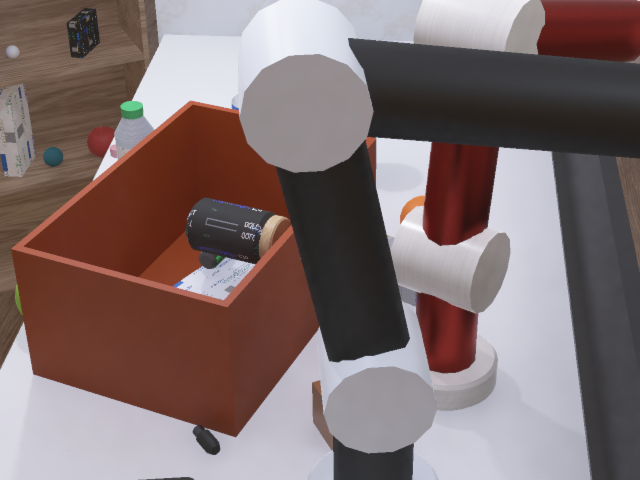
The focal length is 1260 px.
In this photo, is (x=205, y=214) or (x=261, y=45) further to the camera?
(x=205, y=214)

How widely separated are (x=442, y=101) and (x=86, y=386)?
621 millimetres

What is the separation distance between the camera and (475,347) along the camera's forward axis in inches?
53.74

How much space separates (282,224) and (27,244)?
0.279m

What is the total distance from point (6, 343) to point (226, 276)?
1.277 m

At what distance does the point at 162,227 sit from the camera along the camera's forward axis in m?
1.607

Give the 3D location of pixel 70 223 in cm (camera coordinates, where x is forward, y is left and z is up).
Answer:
(140.8, 27.9, 1.8)

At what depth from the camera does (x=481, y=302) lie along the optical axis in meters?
1.299

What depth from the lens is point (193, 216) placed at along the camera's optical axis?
1425mm

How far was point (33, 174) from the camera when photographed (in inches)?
105.71

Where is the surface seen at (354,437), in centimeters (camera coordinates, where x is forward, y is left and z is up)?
(111.3, -3.1, -17.5)

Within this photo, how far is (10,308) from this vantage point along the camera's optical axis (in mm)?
2711

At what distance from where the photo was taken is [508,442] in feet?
4.320

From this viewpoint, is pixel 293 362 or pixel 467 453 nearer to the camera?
pixel 467 453

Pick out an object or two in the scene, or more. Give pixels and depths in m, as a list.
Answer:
- plug (206, 440): 1.302 m

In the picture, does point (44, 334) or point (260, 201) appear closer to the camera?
point (44, 334)

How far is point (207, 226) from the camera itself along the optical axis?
141.7 centimetres

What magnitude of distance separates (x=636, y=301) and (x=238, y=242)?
43.7cm
